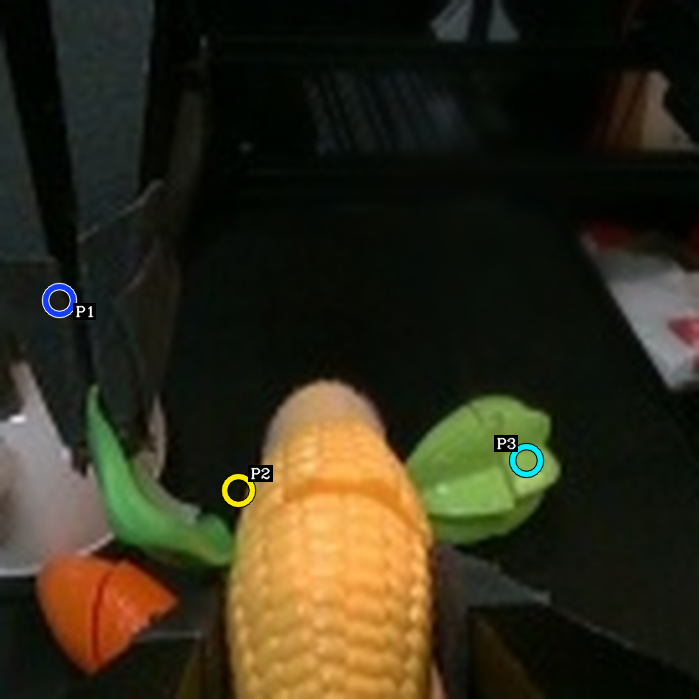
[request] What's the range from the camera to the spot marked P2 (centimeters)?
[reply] 36.5 cm
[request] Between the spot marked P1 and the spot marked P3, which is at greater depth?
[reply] the spot marked P3
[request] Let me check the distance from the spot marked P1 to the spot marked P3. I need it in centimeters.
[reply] 25.8 cm
